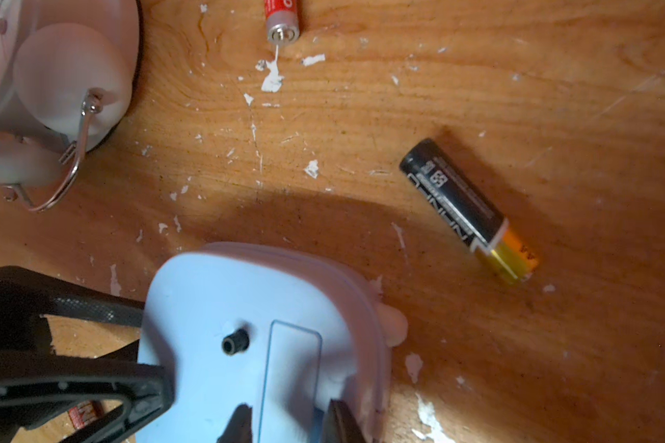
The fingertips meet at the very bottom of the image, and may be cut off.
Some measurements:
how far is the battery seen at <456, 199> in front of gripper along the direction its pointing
around 3.7 cm

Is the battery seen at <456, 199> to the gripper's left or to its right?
right

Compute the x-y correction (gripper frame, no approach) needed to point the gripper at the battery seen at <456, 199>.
right by 5.0 cm, up by 4.6 cm

